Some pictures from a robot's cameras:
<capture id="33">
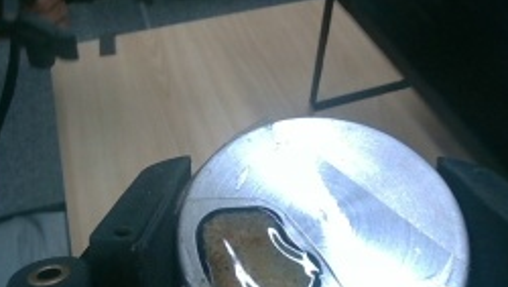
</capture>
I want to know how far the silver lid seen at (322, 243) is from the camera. Its depth is about 0.080 m.
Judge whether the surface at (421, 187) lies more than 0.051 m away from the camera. Yes.
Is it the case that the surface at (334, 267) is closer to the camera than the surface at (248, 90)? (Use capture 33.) Yes.
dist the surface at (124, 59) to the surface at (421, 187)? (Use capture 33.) Approximately 0.717 m.
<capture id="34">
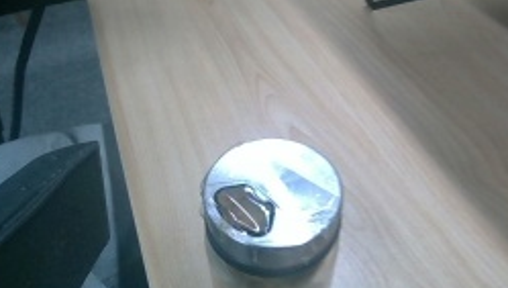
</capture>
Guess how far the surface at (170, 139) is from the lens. Approximately 0.425 m.
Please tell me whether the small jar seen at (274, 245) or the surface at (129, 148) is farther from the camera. I'd go with the surface at (129, 148).
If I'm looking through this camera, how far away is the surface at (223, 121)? Close to 0.440 m.
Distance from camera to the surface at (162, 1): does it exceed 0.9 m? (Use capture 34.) No.
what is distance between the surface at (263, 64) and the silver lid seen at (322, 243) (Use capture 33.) Best guess: 0.670 m.
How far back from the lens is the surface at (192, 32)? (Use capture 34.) Maybe 0.558 m.
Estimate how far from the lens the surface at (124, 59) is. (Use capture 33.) About 0.745 m from the camera.
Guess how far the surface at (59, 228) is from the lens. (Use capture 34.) Estimated at 0.078 m.
